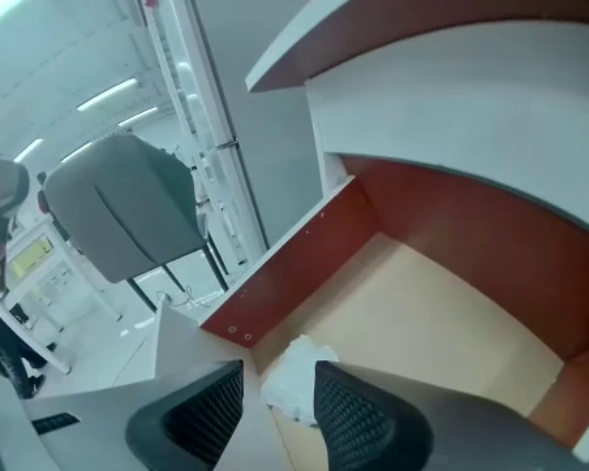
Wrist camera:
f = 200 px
(1) closer to camera: the surface at [317, 301] or the surface at [190, 282]?
[1] the surface at [190, 282] [2] the surface at [317, 301]
Solution: 2
(2) Where along the depth axis is the surface at [347, 119], counting from the camera?
[1] 4.4 centimeters [2] 8.3 centimeters [3] 15.4 centimeters
Solution: 3
(3) Under 100 centimeters from the camera, the surface at [241, 135]?
[1] Yes [2] No
Solution: 1
(4) Give me the range from the camera to the surface at [194, 346].
[1] 11.0 centimeters [2] 18.4 centimeters [3] 6.5 centimeters
Solution: 2
